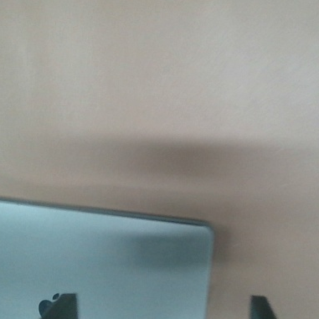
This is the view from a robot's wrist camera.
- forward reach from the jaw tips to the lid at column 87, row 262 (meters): 0.15
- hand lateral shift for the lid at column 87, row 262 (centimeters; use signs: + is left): 9
